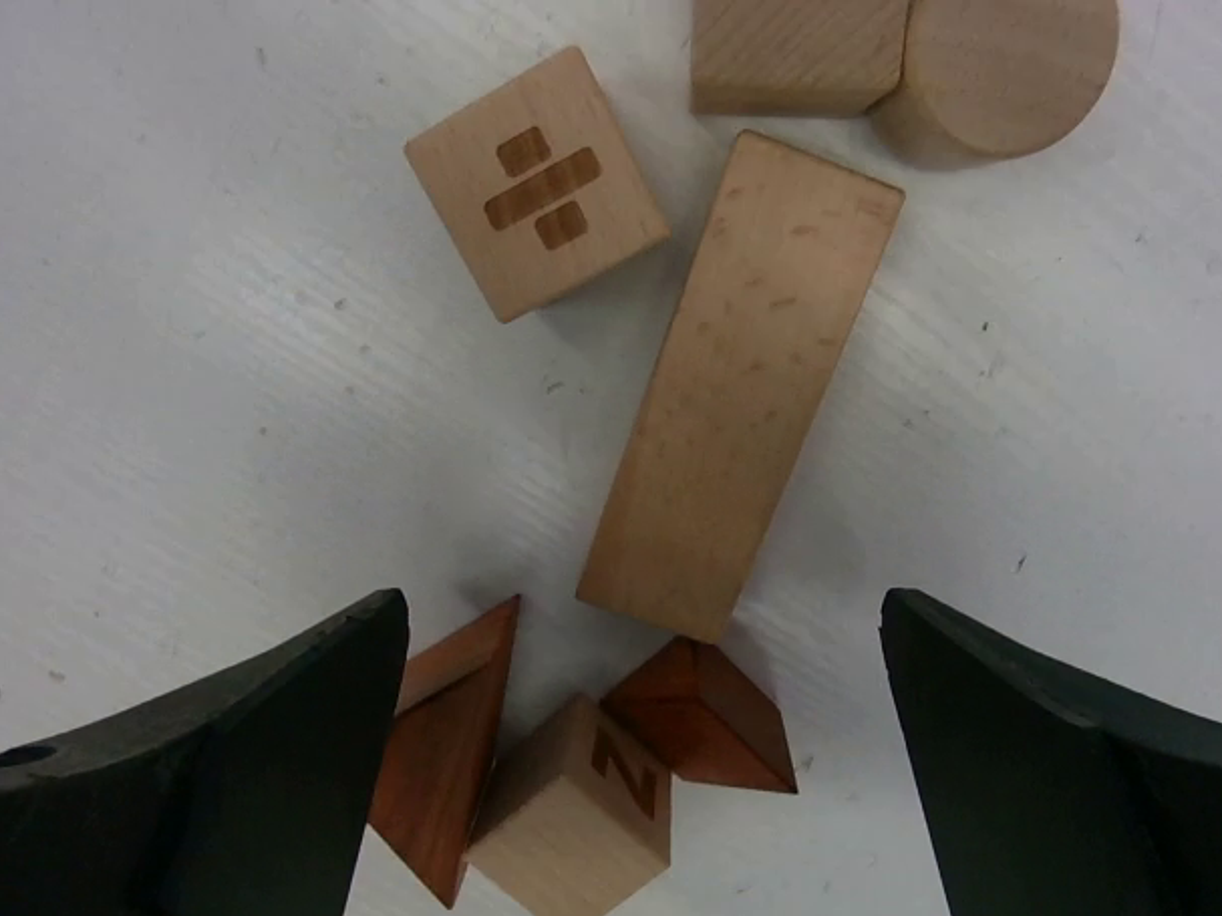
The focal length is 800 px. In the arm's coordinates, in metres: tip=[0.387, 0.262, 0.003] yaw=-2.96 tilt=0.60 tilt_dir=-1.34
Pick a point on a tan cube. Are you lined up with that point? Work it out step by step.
Tan cube: at (534, 186)
Going straight down, the gripper lands at: (648, 590)
Offset right in the image ≈ -0.016 m
Offset up in the image ≈ 0.070 m
Image right, in the arm's axes = (cos(yaw), sin(yaw)) = (cos(-2.96), sin(-2.96)) = (-0.984, -0.181)
Image up, in the arm's axes = (-sin(yaw), cos(yaw)) = (0.181, -0.984)
Move = offset right * image right + offset up * image up = -0.016 * (-0.984, -0.181) + 0.070 * (0.181, -0.984) = (0.028, -0.066) m
New position = tip + move = (0.387, 0.262) + (0.028, -0.066) = (0.415, 0.196) m
Distance to move = sqrt(0.028^2 + (-0.066)^2) = 0.072 m
Lined up (within 0.02 m)? 0.072 >= 0.02, so no
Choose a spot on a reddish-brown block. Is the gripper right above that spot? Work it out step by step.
Reddish-brown block: at (687, 703)
Going straight down, the gripper lands at: (648, 590)
Offset right in the image ≈ 0.008 m
Offset up in the image ≈ -0.019 m
Image right, in the arm's axes = (cos(yaw), sin(yaw)) = (cos(-2.96), sin(-2.96)) = (-0.984, -0.181)
Image up, in the arm's axes = (-sin(yaw), cos(yaw)) = (0.181, -0.984)
Move = offset right * image right + offset up * image up = 0.008 * (-0.984, -0.181) + (-0.019) * (0.181, -0.984) = (-0.011, 0.017) m
New position = tip + move = (0.387, 0.262) + (-0.011, 0.017) = (0.376, 0.279) m
Distance to move = sqrt((-0.011)^2 + 0.017^2) = 0.02025 m
Lined up (within 0.02 m)? 0.02025 >= 0.02, so no
